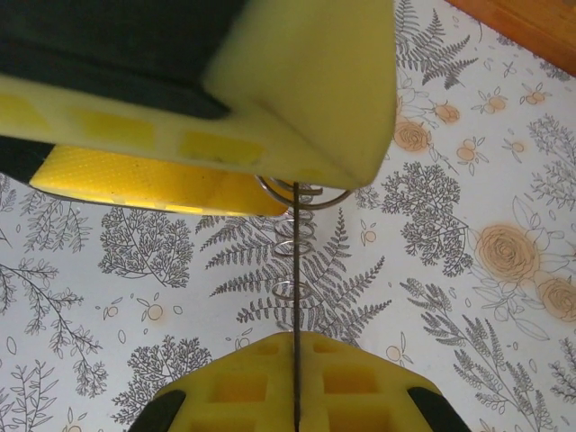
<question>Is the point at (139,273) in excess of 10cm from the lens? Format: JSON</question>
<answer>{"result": true}</answer>
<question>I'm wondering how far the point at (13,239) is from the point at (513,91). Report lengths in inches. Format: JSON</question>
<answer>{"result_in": 15.4}</answer>
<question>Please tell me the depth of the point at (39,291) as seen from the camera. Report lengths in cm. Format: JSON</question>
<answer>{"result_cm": 21.6}</answer>
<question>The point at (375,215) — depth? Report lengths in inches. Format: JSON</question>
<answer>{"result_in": 9.5}</answer>
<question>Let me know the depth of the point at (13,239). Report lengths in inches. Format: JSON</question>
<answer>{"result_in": 9.0}</answer>
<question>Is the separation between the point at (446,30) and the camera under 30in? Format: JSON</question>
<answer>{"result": true}</answer>
